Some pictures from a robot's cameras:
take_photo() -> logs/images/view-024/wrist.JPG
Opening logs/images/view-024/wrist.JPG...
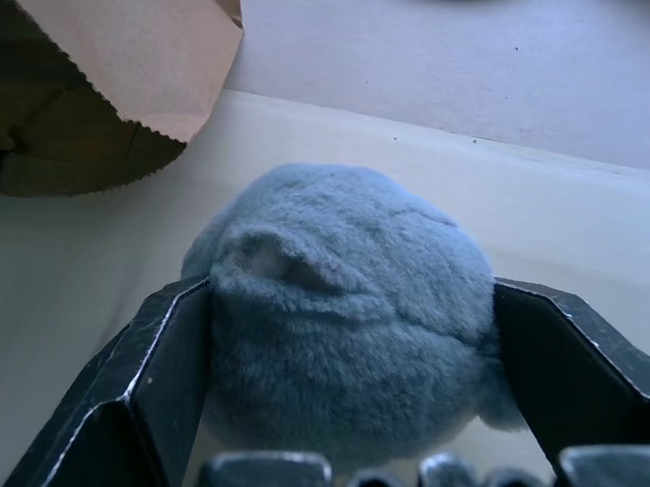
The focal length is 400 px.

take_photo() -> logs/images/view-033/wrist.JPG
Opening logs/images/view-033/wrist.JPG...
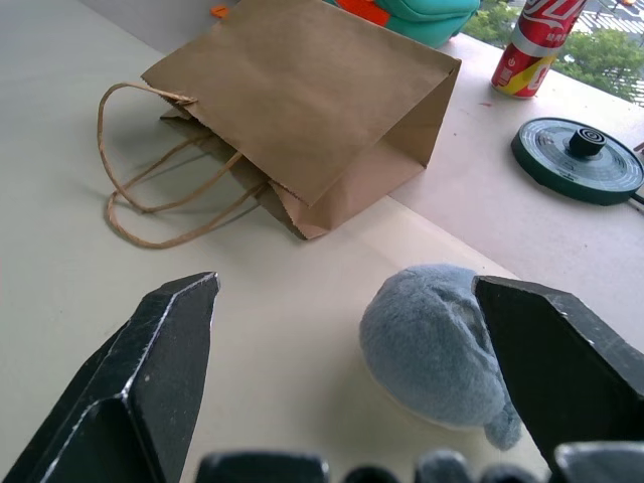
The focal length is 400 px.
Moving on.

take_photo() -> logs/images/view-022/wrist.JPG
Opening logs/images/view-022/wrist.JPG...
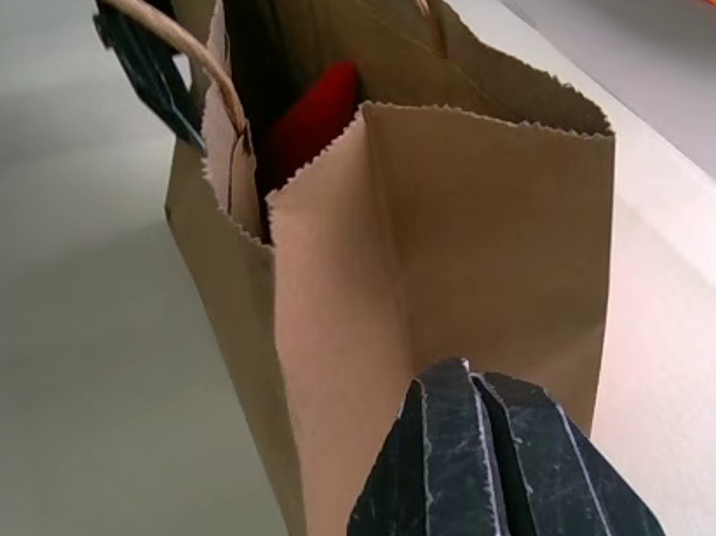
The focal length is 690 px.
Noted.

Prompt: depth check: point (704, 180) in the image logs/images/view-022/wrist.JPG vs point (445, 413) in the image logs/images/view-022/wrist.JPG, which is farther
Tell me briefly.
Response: The farther one is point (704, 180) in the image logs/images/view-022/wrist.JPG.

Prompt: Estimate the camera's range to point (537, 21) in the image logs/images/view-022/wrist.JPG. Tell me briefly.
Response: Its depth is about 41.2cm.

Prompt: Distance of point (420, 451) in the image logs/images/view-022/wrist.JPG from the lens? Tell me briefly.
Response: The camera is 6.8cm from point (420, 451) in the image logs/images/view-022/wrist.JPG.

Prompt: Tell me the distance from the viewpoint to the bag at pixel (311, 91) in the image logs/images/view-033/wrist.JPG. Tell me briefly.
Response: Maybe 26.7cm.

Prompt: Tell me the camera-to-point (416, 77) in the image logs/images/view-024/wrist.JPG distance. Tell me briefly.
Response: Depth: 18.2cm.

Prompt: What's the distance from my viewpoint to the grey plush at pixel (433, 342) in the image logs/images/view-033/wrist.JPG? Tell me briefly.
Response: It's about 15.3cm away.

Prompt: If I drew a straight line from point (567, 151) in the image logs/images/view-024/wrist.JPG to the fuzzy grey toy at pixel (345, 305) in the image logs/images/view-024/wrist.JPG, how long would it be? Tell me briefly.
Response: Around 13.5cm, point to point.

